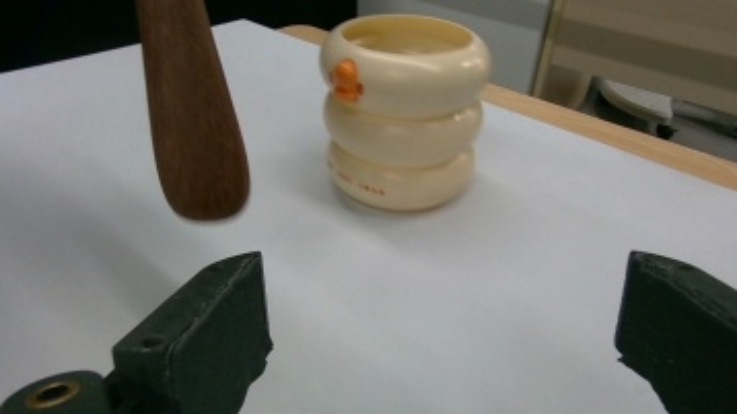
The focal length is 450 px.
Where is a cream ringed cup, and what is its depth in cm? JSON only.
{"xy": [408, 108], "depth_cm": 24.3}
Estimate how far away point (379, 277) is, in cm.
25.1
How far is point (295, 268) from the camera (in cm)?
25.2
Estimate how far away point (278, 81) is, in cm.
45.0
